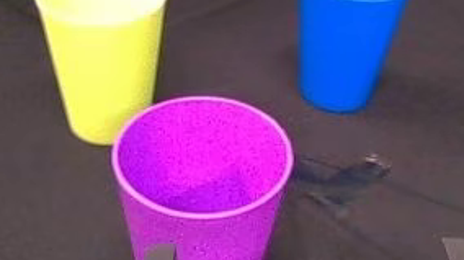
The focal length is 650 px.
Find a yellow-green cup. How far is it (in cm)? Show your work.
Location: (103, 54)
Opposite edges: (53, 66), (162, 37)
Span in pixels = √((162 − 53)² + (66 − 37)²) = 113 px
Physical span ≈ 5.5 cm
Depth = focal length × physical span ÷ span in pixels = 650 × 5.5 ÷ 113 = 31.6 cm
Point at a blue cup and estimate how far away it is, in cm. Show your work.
Location: (352, 30)
Opposite edges: (299, 31), (396, 31)
Span in pixels = 396 − 299 = 97 px
Physical span ≈ 5.4 cm
Depth = focal length × physical span ÷ span in pixels = 650 × 5.4 ÷ 97 = 36.2 cm
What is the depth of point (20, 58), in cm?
40.8
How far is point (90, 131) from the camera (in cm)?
34.1
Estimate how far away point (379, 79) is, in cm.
42.4
